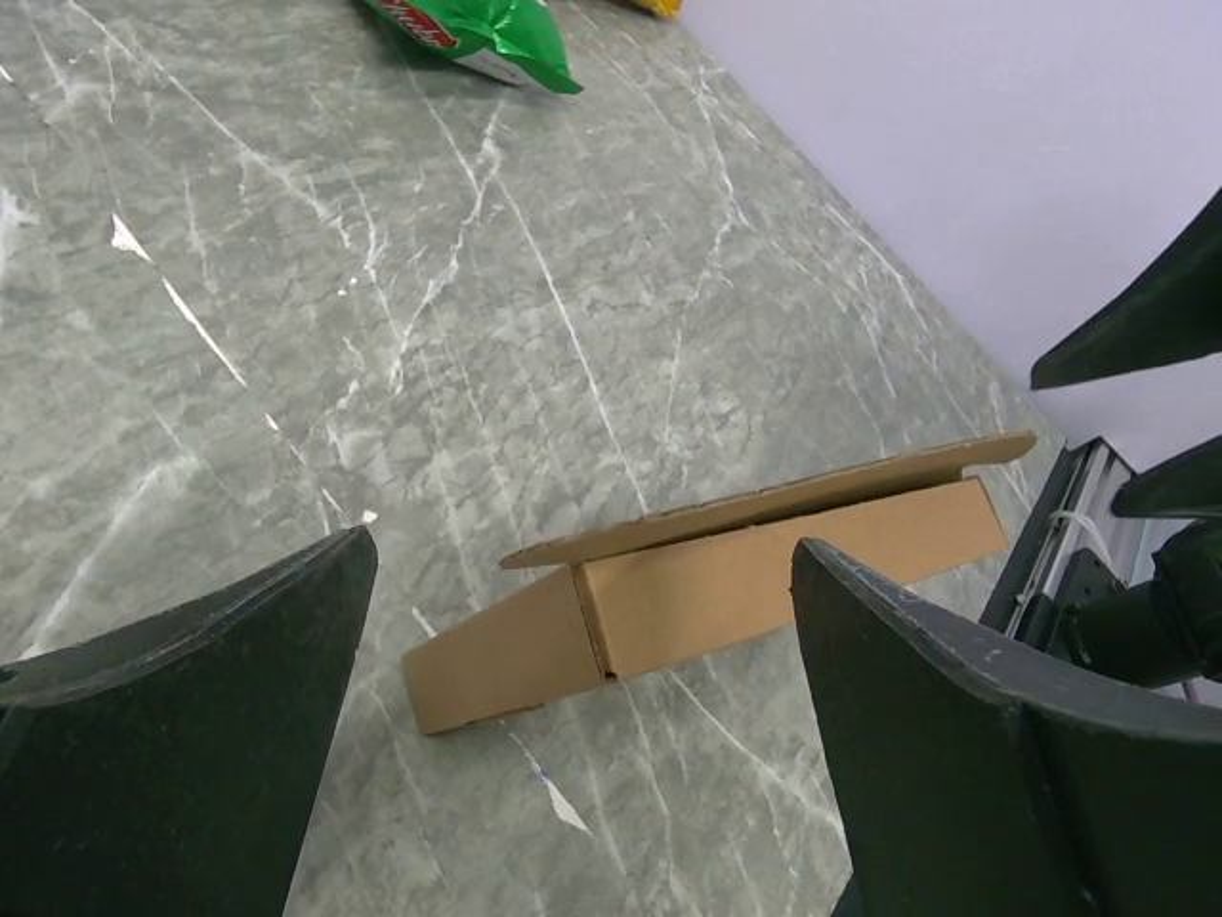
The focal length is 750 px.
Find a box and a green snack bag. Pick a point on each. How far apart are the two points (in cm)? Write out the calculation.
Box: pixel (659, 591), depth ≈ 19.2 cm
Green snack bag: pixel (506, 39), depth ≈ 47.6 cm
Gap in the image plane ≈ 31.5 cm
Depth gap = 47.6 − 19.2 = 28.4 cm
Straight-line distance = √(gap in the image plane² + depth gap²) = √(31.5² + 28.4²) = 42.4 cm
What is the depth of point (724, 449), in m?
0.440
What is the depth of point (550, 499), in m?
0.360
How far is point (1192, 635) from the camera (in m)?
0.435
